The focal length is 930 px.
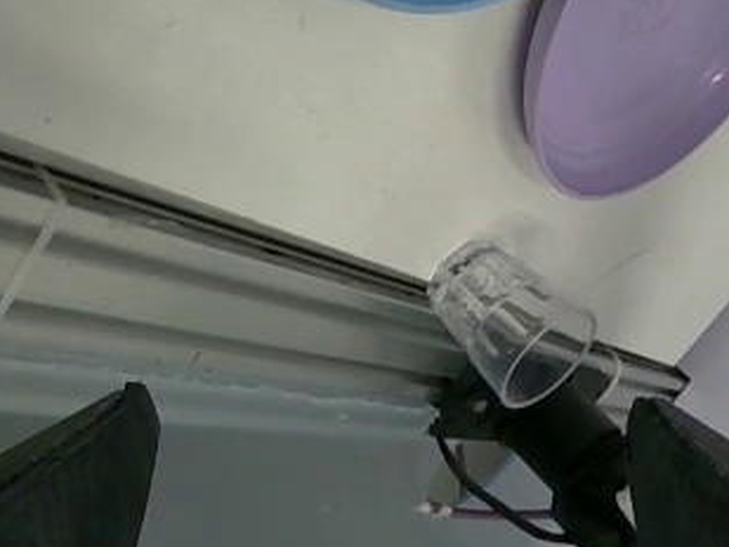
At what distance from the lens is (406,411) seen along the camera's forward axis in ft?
1.811

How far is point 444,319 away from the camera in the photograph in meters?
0.486

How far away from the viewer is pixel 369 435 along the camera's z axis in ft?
1.780

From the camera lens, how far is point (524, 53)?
41.1 centimetres

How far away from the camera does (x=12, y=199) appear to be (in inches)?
11.89

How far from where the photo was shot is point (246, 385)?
0.441 meters

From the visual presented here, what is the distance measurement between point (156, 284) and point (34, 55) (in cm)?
11.1

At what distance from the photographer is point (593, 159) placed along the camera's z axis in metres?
0.482

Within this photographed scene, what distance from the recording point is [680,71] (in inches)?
19.30

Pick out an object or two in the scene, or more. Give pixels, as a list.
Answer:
- clear glass [513, 319]

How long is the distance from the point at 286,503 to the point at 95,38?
325mm

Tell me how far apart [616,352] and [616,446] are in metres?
0.155

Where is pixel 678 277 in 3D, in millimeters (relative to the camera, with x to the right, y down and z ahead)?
(240, 3, 692)

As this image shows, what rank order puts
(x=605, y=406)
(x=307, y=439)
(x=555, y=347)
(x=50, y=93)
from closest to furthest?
(x=50, y=93), (x=555, y=347), (x=307, y=439), (x=605, y=406)

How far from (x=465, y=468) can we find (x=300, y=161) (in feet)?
1.120

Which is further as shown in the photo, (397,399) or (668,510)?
(397,399)

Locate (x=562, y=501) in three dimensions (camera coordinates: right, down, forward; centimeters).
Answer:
(12.5, 14.3, 57.0)

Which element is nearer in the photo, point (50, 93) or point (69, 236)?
point (50, 93)
